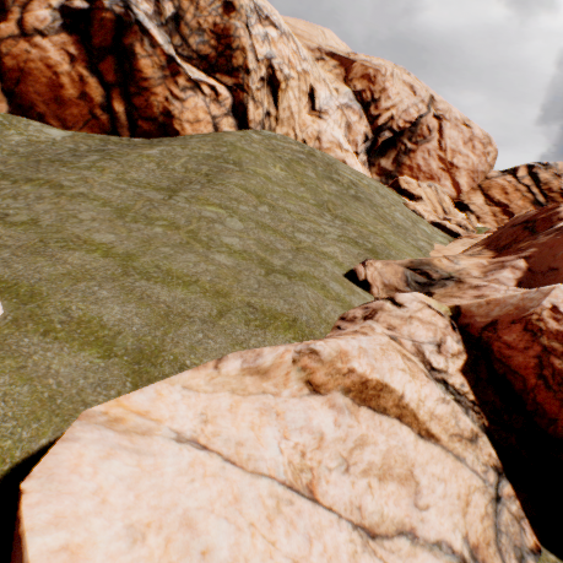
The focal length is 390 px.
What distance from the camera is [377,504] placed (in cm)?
652

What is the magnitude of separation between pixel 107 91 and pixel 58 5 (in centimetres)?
554

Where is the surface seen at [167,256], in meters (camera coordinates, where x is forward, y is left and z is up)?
(12.18, 3.47, 0.79)

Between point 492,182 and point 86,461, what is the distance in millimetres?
62087

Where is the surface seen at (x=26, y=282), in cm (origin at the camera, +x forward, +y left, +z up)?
(956, 601, 0)

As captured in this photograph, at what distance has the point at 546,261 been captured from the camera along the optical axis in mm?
12774

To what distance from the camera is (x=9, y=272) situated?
9.94 metres

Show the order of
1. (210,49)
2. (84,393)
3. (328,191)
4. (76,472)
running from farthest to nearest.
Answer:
(210,49), (328,191), (84,393), (76,472)

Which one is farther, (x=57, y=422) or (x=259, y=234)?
(x=259, y=234)

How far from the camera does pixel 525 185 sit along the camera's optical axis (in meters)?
52.9

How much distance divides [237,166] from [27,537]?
21185 mm

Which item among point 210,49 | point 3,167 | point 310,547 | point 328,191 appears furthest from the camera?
point 210,49

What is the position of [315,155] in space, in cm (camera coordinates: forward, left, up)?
(3043, -277, 1005)

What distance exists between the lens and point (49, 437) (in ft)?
20.5

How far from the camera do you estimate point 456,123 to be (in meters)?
53.9

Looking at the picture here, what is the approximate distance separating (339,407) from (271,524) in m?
2.80

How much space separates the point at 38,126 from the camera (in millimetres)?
25582

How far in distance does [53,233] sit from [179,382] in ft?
27.1

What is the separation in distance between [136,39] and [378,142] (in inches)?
1262

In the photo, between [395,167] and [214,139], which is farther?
[395,167]

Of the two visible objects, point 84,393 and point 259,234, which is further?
point 259,234

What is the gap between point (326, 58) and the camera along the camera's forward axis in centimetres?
4866

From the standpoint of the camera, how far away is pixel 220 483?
5.39m
